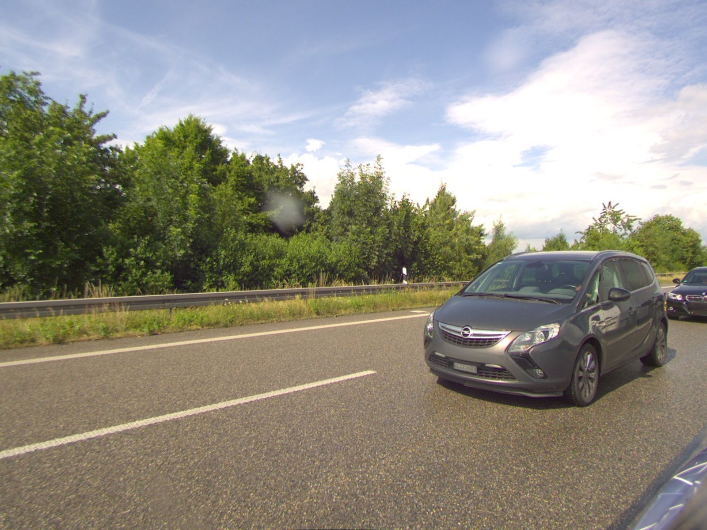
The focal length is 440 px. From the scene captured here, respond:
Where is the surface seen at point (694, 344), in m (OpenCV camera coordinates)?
(6.09, 1.38, 8.14)

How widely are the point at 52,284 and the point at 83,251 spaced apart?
1.38 meters

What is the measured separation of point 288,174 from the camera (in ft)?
83.7

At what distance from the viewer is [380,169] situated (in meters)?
20.3

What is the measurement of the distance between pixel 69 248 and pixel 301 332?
705 cm

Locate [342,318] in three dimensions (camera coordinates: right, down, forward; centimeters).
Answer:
(-31, 136, 1155)

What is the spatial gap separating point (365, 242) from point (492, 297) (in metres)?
13.4

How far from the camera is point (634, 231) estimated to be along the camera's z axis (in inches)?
1997

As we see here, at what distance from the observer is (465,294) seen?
19.0ft

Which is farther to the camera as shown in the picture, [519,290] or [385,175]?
[385,175]

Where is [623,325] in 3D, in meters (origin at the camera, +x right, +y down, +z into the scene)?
(3.17, 0.68, 5.31)

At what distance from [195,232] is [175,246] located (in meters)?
0.78

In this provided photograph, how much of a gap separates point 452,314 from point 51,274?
34.4 ft

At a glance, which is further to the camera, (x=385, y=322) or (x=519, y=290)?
(x=385, y=322)

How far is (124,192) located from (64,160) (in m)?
5.48

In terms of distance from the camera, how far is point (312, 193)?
87.1ft

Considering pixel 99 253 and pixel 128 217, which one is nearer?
pixel 99 253

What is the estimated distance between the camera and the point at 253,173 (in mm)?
21057

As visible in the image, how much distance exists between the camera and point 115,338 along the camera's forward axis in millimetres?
8523

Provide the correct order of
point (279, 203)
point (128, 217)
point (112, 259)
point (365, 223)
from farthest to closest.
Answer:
point (279, 203), point (365, 223), point (128, 217), point (112, 259)

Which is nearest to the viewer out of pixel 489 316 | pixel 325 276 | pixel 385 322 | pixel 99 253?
pixel 489 316

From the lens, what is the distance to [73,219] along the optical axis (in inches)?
448

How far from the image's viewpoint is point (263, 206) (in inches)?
877
